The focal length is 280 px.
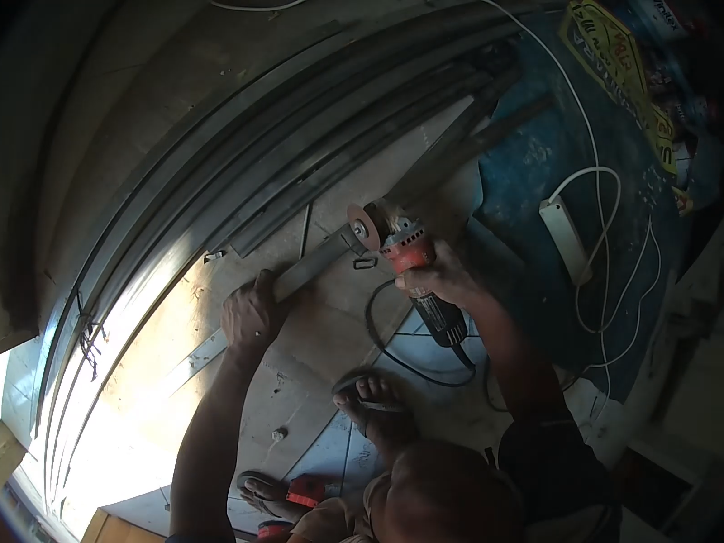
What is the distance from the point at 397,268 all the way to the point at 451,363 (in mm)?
271

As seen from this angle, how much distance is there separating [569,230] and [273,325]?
608 mm

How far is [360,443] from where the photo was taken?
51.2cm

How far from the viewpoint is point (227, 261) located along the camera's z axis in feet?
1.369

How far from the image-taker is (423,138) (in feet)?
1.508

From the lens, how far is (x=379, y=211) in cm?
35.9

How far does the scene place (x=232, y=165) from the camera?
0.378 metres

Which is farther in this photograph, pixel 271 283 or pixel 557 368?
pixel 557 368

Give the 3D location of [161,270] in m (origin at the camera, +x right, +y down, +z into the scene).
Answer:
(-0.326, -0.002, 0.367)

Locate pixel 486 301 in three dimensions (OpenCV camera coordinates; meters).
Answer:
(0.167, 0.041, 0.347)

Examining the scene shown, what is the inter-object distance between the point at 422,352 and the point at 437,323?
0.467 ft

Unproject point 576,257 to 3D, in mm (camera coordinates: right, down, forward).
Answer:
(493, -32, 502)

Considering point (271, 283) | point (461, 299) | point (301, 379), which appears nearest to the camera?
point (461, 299)

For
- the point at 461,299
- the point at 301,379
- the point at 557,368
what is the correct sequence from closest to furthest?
the point at 461,299 → the point at 301,379 → the point at 557,368

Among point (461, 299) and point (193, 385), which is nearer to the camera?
point (461, 299)

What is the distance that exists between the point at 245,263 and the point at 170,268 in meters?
0.130

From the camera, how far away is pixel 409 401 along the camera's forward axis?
49.3 cm

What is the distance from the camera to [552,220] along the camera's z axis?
1.612ft

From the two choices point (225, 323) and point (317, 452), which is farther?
point (317, 452)

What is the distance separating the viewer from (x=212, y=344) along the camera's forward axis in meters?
0.404

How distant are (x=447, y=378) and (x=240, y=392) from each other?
394 mm

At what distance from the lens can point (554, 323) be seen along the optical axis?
562mm

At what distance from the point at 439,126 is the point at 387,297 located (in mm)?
333
